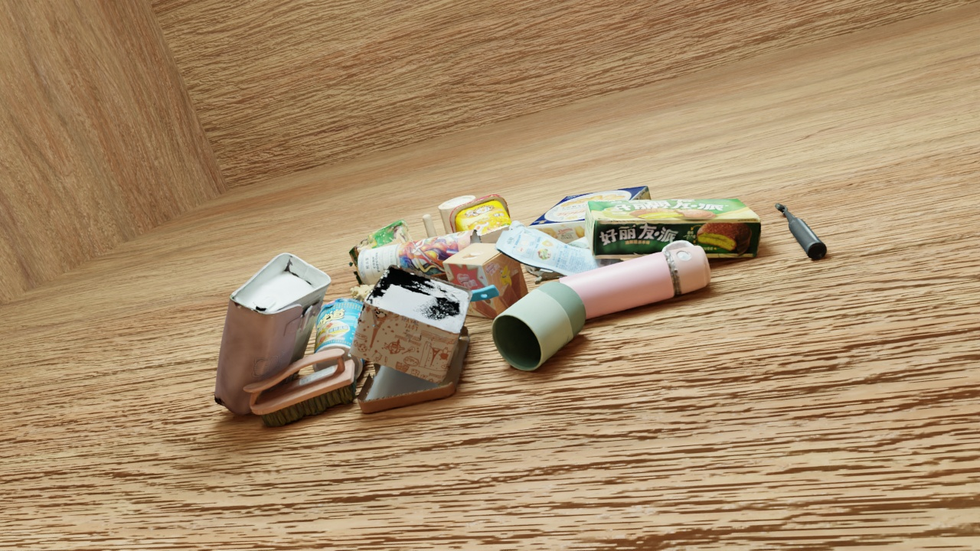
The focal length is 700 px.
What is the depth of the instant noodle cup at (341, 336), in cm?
103.2
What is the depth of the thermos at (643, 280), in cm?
97.0
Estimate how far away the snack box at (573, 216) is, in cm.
134.2
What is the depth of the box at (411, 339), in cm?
95.8
